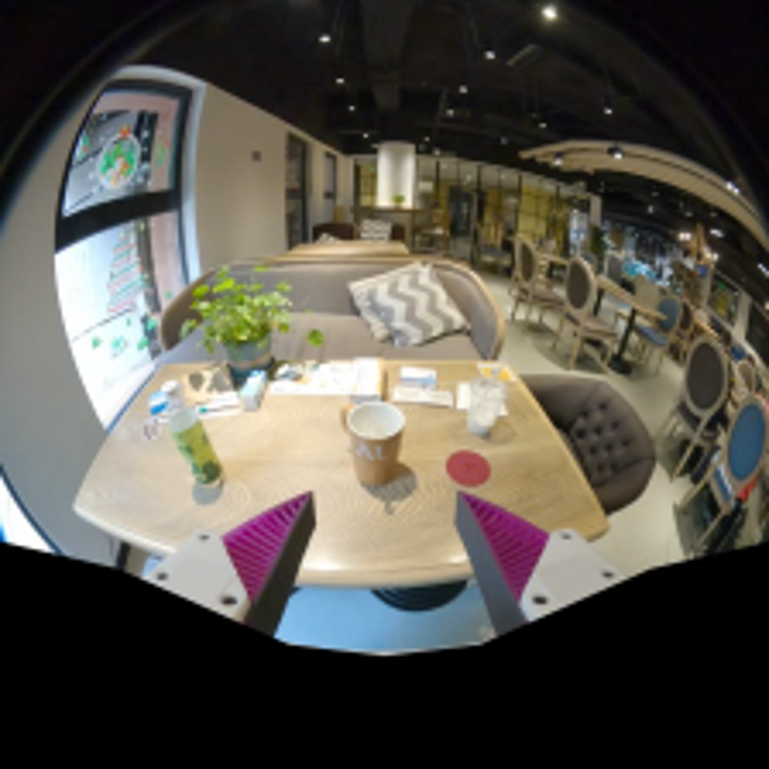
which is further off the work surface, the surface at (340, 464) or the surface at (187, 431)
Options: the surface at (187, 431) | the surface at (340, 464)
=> the surface at (187, 431)
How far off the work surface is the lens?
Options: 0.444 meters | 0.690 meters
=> 0.444 meters
